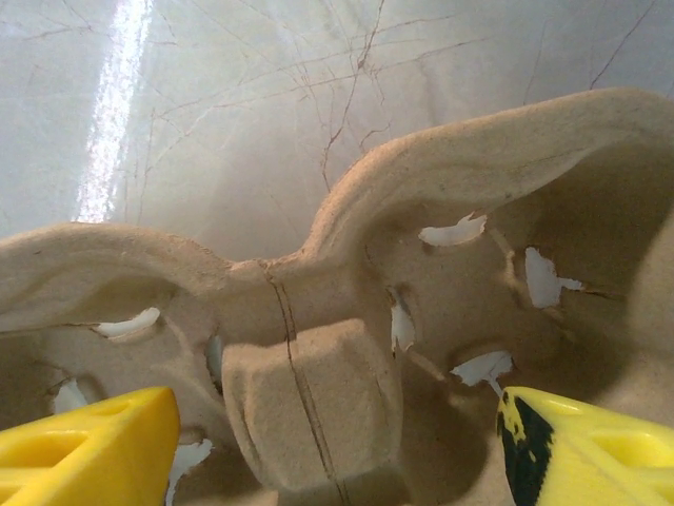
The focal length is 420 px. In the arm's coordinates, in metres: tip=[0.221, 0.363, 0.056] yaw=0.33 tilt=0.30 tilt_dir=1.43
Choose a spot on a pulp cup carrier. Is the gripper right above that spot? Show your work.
Pulp cup carrier: at (348, 316)
Going straight down, the gripper lands at: (338, 410)
Error right in the image ≈ 0.003 m
Error up in the image ≈ 0.021 m
Image right, in the arm's axes = (cos(yaw), sin(yaw)) = (cos(0.33), sin(0.33)) = (0.946, 0.324)
Image up, in the arm's axes = (-sin(yaw), cos(yaw)) = (-0.324, 0.946)
Move = error right × image right + error up × image up = 0.003 × (0.946, 0.324) + 0.021 × (-0.324, 0.946) = (-0.004, 0.021) m
Goal = tip + move = (0.221, 0.363) + (-0.004, 0.021) = (0.217, 0.384) m
Distance to move = √((-0.004)² + 0.021²) = 0.021 m
Lined up (within 0.02 m)? 0.021 ≥ 0.02, so no
